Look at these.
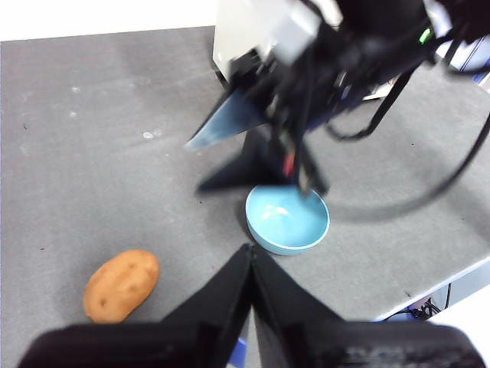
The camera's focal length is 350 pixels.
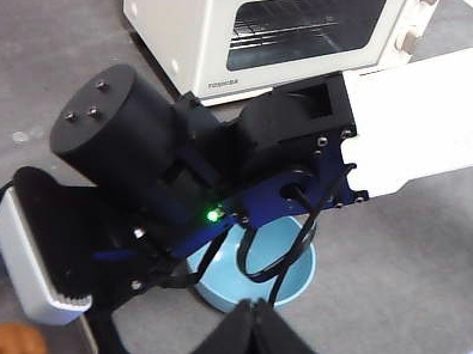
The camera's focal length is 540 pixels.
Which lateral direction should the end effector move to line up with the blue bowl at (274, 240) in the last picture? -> right
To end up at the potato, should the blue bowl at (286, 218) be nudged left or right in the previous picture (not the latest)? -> left
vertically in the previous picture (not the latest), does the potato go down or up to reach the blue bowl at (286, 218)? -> up
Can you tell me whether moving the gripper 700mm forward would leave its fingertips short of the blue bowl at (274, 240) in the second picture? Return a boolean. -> False
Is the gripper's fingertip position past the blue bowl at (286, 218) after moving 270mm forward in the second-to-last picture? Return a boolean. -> False
